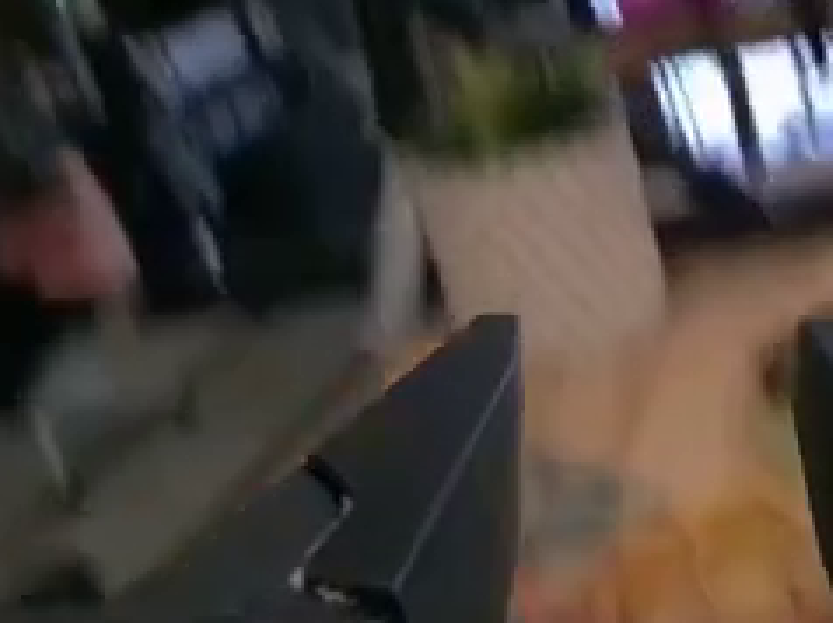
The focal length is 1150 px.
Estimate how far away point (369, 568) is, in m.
0.06
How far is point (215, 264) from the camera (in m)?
0.90
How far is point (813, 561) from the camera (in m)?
0.42
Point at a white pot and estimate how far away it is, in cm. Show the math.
Location: (537, 218)
Endpoints: (440, 269), (648, 219)
Size in pixels = √((648 − 440)² + (269 − 219)²) = 214 px
Real size ≈ 12.2 cm
Distance = focal length × real size ÷ size in pixels = 1150 × 12.2 ÷ 214 = 65.6 cm
